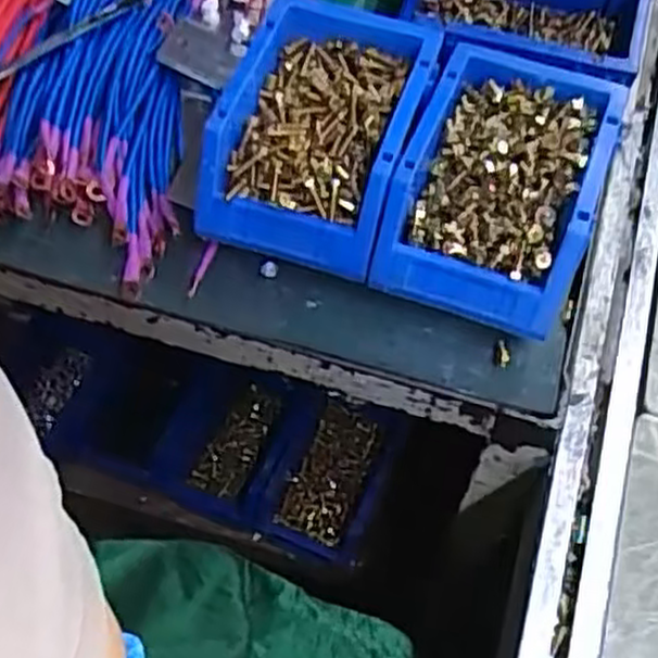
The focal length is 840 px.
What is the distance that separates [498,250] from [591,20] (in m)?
0.20

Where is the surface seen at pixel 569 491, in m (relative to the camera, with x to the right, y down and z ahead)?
(0.133, 0.090, 0.457)

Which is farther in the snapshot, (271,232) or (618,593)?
(271,232)

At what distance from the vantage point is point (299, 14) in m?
0.52

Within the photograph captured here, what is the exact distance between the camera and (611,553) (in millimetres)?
439

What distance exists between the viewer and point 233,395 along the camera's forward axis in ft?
2.89

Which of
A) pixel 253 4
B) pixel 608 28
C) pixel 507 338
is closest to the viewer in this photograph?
pixel 507 338

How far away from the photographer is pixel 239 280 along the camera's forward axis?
50.4 cm

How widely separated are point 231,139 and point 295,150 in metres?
0.04

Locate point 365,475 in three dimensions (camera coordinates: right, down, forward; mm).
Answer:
(36, 144, 818)

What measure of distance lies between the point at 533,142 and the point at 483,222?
56 mm

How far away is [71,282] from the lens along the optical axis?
1.652 feet

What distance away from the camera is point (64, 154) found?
1.721 ft

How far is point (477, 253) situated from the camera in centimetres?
46.5

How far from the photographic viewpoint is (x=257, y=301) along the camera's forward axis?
50.2cm

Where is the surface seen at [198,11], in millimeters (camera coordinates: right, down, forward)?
(-91, -220, 599)

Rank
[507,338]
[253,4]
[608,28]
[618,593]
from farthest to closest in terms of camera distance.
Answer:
[253,4]
[608,28]
[507,338]
[618,593]

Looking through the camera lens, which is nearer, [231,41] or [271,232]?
[271,232]

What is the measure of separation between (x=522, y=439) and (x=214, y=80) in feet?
1.01

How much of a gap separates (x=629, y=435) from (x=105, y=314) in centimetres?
31.6

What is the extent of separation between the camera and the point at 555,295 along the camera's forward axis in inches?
17.84

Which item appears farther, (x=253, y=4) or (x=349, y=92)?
(x=253, y=4)

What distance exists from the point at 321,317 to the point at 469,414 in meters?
0.10
